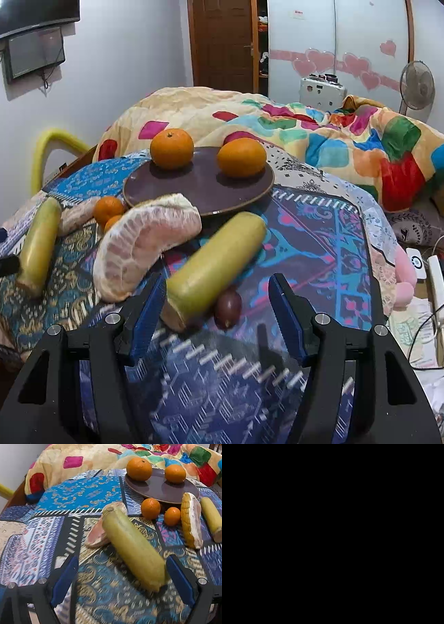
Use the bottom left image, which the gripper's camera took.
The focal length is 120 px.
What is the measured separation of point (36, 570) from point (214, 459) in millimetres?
882

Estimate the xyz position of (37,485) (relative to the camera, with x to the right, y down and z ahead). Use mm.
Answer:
(-380, -233, 503)

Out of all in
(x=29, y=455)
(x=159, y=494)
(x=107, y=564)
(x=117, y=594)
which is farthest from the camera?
(x=29, y=455)

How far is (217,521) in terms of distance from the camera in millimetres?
160

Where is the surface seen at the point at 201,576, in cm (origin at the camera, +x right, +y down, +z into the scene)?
(12.6, 6.5, 13.2)

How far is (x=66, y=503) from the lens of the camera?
0.25m

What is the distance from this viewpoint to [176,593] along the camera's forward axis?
4.89 inches

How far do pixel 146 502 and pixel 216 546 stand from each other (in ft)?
0.51

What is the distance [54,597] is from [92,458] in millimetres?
562

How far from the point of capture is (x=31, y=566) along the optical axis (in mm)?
150

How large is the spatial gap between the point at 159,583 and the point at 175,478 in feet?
0.92

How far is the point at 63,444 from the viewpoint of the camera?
524mm

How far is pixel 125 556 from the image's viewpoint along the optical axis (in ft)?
0.43

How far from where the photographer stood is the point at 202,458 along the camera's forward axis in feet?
1.59

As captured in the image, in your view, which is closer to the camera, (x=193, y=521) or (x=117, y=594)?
(x=117, y=594)

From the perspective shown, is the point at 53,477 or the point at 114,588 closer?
the point at 114,588

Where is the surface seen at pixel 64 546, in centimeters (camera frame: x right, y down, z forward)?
(-7.1, 1.9, 17.7)

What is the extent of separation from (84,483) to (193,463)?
2.144ft

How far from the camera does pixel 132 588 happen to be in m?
0.14

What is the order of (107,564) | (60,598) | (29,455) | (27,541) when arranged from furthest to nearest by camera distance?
(29,455), (27,541), (107,564), (60,598)

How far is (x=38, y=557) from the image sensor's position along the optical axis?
0.16 meters

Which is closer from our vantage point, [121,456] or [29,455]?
[121,456]

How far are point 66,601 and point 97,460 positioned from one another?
539 millimetres
